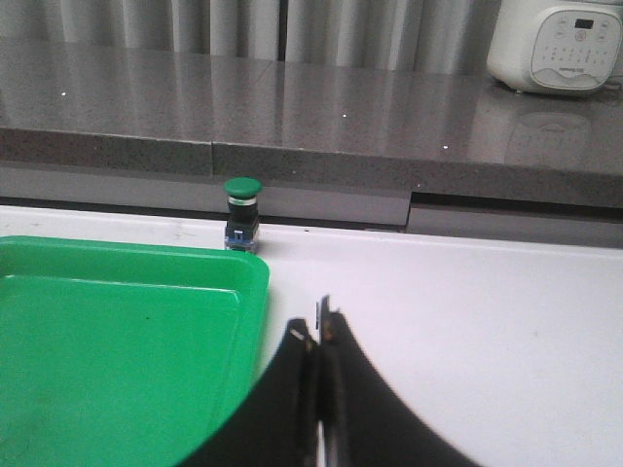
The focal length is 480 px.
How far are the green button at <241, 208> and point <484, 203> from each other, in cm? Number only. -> 28.2
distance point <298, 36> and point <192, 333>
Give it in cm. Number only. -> 85.3
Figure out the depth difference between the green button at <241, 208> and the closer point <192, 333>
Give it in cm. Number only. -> 8.7
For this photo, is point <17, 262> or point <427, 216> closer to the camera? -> point <17, 262>
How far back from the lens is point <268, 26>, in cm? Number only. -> 105.6
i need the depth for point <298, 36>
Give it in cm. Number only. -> 106.5
